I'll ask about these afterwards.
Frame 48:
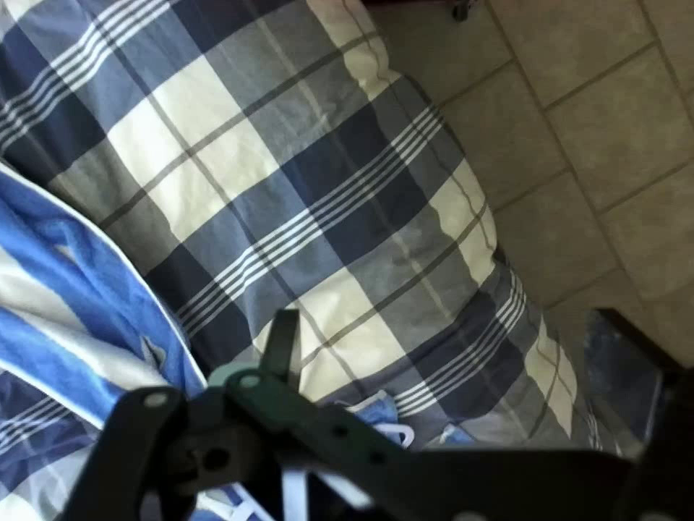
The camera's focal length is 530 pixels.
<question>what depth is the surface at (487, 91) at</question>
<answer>Maybe 51.2 inches.</answer>
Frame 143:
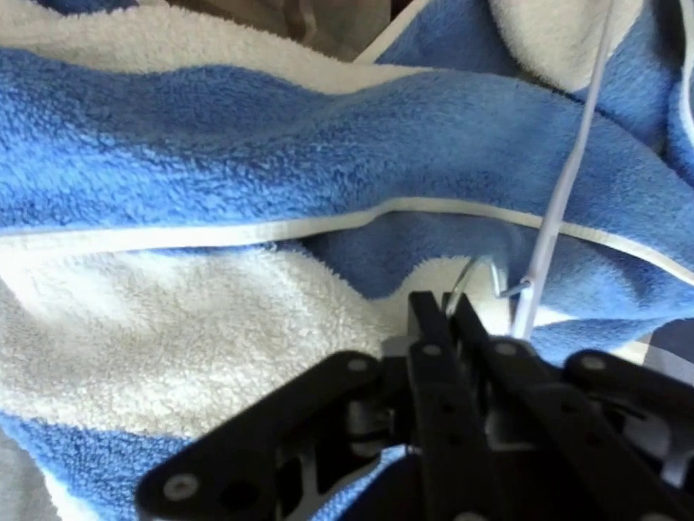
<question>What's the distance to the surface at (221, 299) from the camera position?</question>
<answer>That's 6.7 inches.</answer>
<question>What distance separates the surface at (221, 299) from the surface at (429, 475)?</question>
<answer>approx 4.2 inches</answer>
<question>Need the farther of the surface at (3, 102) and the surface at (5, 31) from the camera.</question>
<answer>The surface at (5, 31) is more distant.</answer>
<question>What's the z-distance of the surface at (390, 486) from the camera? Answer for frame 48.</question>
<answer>The surface at (390, 486) sits about 3.1 inches away.</answer>
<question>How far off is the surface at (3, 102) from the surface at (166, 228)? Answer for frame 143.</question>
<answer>About 2.3 inches.</answer>
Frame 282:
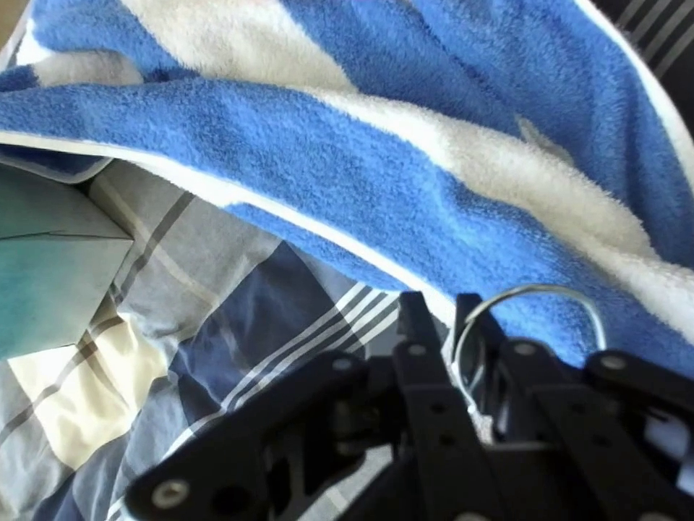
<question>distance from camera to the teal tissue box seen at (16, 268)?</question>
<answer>Roughly 13.9 inches.</answer>
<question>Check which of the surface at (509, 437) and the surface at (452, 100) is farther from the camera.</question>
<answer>The surface at (452, 100) is further away.</answer>
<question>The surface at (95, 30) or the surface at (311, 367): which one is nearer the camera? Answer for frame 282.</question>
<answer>The surface at (311, 367) is nearer the lens.</answer>
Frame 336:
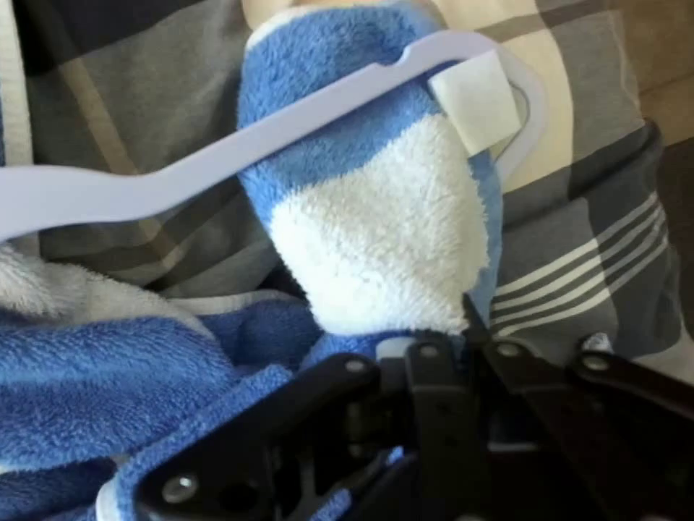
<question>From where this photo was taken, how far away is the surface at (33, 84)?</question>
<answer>It's 7.5 inches away.</answer>
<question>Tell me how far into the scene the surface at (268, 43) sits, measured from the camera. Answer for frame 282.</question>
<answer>Maybe 12.9 inches.</answer>
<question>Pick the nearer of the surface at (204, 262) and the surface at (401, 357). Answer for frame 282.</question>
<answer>The surface at (401, 357) is closer to the camera.</answer>
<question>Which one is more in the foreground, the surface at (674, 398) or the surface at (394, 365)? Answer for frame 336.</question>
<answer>The surface at (674, 398), it seems.</answer>
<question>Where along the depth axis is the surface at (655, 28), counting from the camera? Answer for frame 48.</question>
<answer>Maybe 49.9 inches.</answer>
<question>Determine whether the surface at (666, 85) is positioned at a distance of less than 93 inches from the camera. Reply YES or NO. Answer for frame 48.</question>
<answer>YES</answer>
